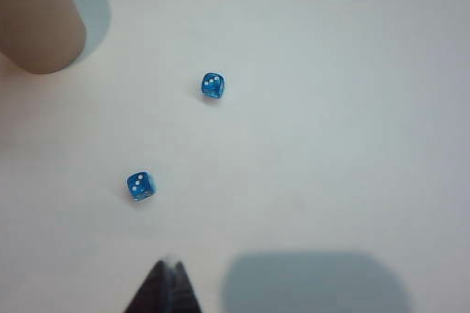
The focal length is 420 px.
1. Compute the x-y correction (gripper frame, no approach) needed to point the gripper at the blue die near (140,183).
left: 31 millimetres, down: 79 millimetres
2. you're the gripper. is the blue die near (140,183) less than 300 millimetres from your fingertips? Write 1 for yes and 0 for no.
1
